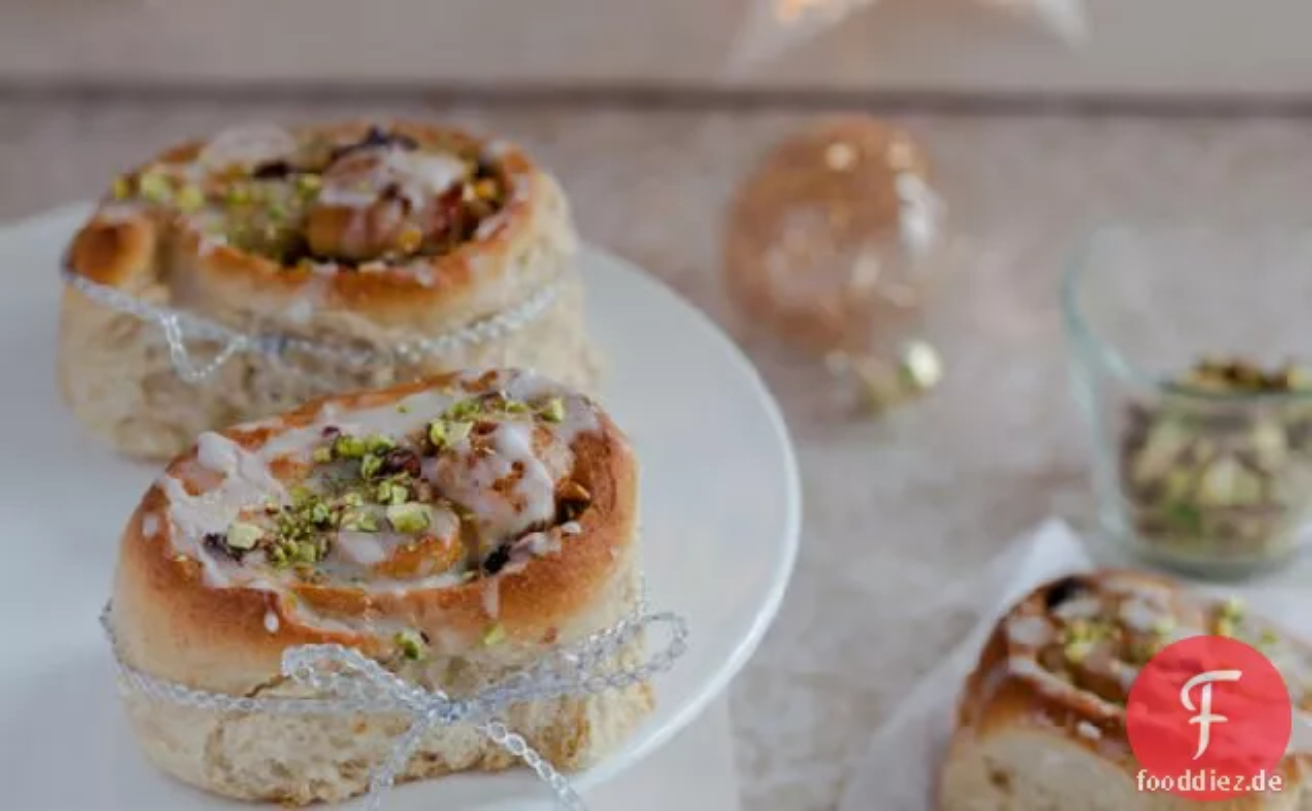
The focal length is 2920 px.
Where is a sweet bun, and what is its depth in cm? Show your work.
Location: (380, 578)
Edge pixels: (120, 657), (636, 500)
Size in pixels = sqrt((636 - 120)^2 + (657 - 500)^2) = 539 px
True size: about 8.6 cm
Depth = focal length * true size / size in pixels = 2920 * 8.6 / 539 = 46.6 cm
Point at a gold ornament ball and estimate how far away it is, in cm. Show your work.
Location: (826, 236)
Edge pixels: (801, 343), (857, 116)
Size in pixels = sqrt((857 - 801)^2 + (343 - 116)^2) = 234 px
True size: about 5.6 cm
Depth = focal length * true size / size in pixels = 2920 * 5.6 / 234 = 69.9 cm
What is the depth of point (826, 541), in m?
0.638
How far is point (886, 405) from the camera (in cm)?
67.5
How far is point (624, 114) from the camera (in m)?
0.792
